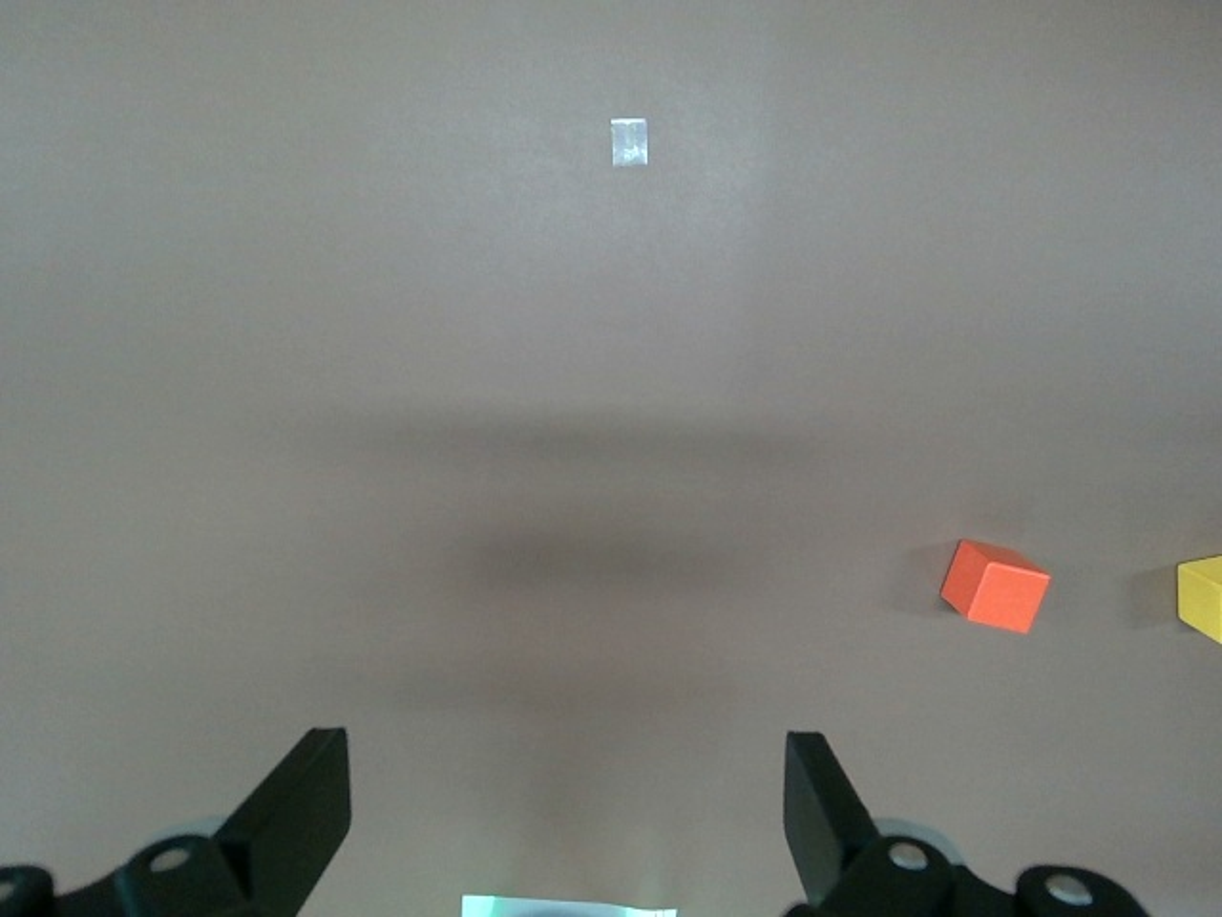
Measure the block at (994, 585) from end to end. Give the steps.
Real size ~ 6.2 cm
Opposite edges: (982, 622), (1008, 548)
Size in pixels = sqrt((1008 - 982)**2 + (622 - 548)**2) = 78 px
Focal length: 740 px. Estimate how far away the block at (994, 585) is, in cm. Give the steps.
Depth = focal length * real size / size in pixels = 740 * 6.2 / 78 = 58.8 cm
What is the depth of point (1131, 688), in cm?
61.8
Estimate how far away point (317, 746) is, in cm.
13.9
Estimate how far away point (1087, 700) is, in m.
0.621
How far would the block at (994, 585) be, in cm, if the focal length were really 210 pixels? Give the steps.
Depth = focal length * real size / size in pixels = 210 * 6.2 / 78 = 16.7 cm
